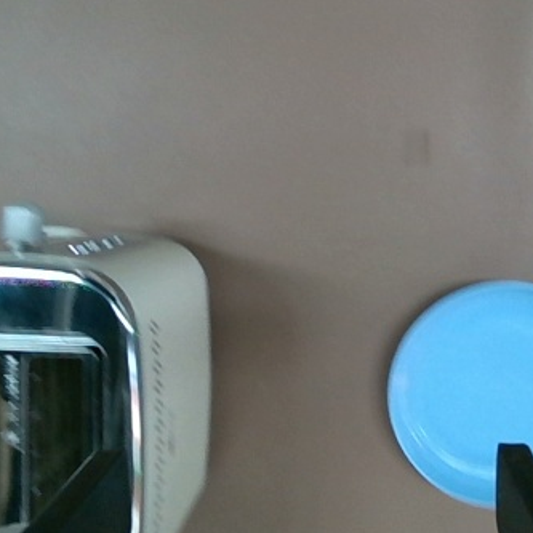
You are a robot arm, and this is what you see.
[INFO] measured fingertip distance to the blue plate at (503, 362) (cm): 41
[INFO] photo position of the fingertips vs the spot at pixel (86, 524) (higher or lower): higher
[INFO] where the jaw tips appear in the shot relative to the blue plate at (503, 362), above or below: below
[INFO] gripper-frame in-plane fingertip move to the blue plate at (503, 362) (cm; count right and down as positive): (14, 9)
